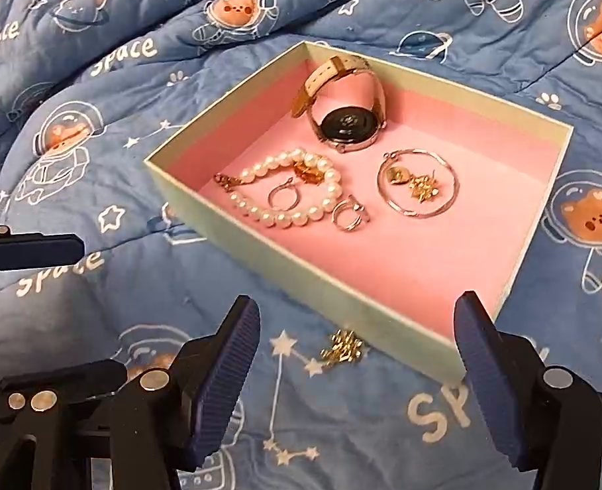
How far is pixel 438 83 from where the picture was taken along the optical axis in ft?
0.735

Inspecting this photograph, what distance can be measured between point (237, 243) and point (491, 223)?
0.141m

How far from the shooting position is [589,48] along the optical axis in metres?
0.229

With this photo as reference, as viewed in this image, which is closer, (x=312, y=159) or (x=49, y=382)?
(x=49, y=382)

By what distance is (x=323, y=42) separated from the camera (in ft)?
1.100

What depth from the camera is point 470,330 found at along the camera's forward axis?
10.0 centimetres

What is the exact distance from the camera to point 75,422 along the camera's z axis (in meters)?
0.074

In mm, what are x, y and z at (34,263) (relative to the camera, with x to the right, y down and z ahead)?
(-145, 14, 185)

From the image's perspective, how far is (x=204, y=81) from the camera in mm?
328

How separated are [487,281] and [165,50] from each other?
326 millimetres

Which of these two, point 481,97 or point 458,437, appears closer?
point 458,437

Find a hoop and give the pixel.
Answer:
[417, 183]

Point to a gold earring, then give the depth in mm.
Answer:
[343,349], 190 mm

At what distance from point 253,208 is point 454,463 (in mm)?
178

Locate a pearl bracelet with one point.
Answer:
(287,193)

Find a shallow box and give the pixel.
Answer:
[253, 252]

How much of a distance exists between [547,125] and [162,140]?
26.6 centimetres

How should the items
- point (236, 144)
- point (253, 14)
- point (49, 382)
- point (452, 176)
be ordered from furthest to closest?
point (253, 14), point (236, 144), point (452, 176), point (49, 382)

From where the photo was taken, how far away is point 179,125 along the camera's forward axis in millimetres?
300

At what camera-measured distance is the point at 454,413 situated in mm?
163

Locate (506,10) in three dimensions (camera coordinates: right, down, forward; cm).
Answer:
(15.8, -18.3, 25.1)

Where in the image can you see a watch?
(343, 110)
